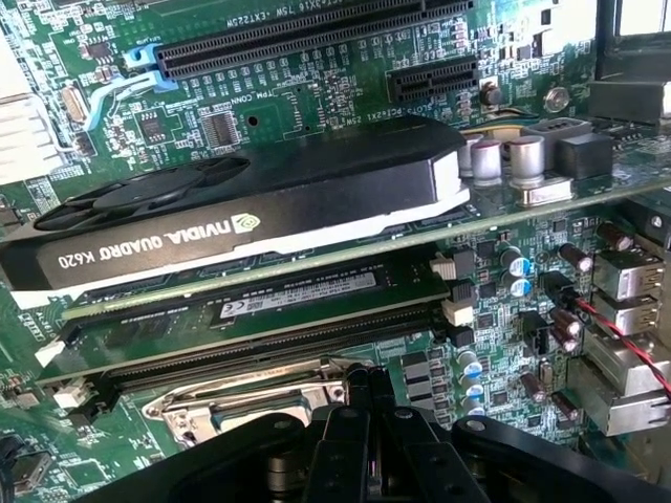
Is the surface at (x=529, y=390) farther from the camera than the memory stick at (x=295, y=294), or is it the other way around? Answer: The surface at (x=529, y=390) sits farther back.
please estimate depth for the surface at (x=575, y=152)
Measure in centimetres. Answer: 7.8 cm, roughly.
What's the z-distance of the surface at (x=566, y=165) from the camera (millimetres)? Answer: Close to 81 mm.
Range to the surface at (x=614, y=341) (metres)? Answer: It's about 0.163 m away.
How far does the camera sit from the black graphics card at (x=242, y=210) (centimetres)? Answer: I'd estimate 7.0 cm.
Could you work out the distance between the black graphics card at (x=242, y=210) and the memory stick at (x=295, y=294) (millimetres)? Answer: I get 73 mm.
